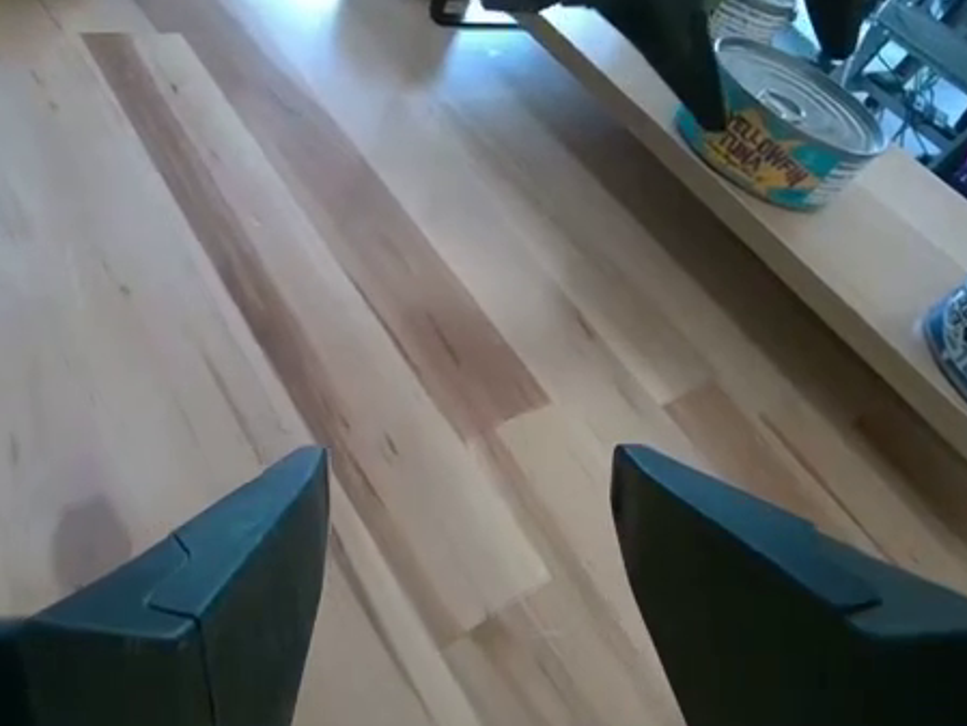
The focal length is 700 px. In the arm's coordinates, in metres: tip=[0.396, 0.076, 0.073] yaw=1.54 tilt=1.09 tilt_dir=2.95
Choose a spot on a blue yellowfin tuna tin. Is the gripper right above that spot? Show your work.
Blue yellowfin tuna tin: at (800, 138)
Going straight down, the gripper lands at: (355, 644)
Error right in the image ≈ 0.158 m
Error up in the image ≈ 0.192 m
Image right, in the arm's axes = (cos(yaw), sin(yaw)) = (cos(1.54), sin(1.54)) = (0.031, 1.000)
Image up, in the arm's axes = (-sin(yaw), cos(yaw)) = (-1.000, 0.031)
Move = error right * image right + error up * image up = 0.158 * (0.031, 1.000) + 0.192 * (-1.000, 0.031) = (-0.187, 0.164) m
New position = tip + move = (0.396, 0.076) + (-0.187, 0.164) = (0.209, 0.240) m
Length of the move = sqrt((-0.187)^2 + 0.164^2) = 0.249 m
Lined up (within 0.02 m)? 0.249 >= 0.02, so no
